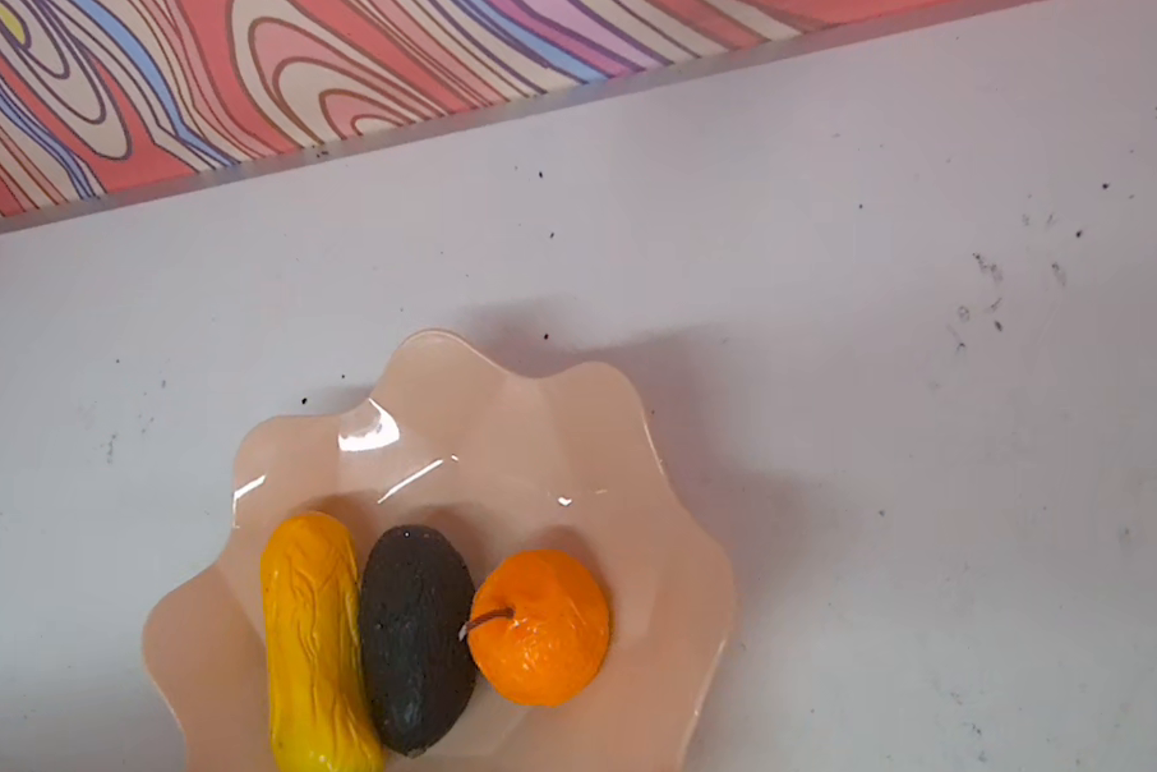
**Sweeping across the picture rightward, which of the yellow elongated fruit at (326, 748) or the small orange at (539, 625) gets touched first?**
The yellow elongated fruit.

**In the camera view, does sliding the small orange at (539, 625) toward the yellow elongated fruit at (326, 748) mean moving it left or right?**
Left.

